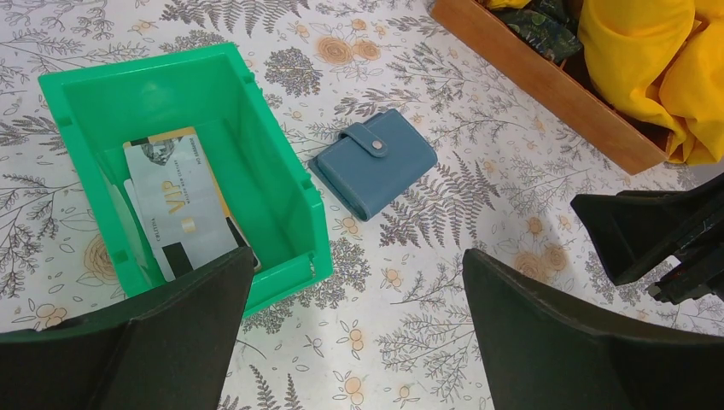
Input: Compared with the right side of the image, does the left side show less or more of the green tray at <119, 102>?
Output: more
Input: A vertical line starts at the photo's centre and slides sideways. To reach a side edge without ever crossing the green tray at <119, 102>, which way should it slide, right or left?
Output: right
